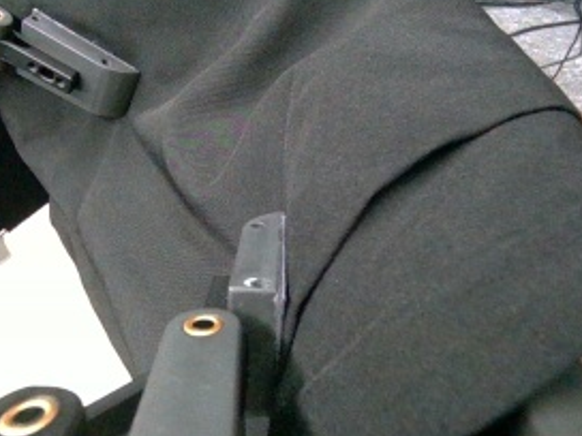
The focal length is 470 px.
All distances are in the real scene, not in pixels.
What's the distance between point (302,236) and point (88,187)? Approx. 122 mm.
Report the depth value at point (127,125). Approx. 171 mm.
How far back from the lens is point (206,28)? Approx. 147 mm.
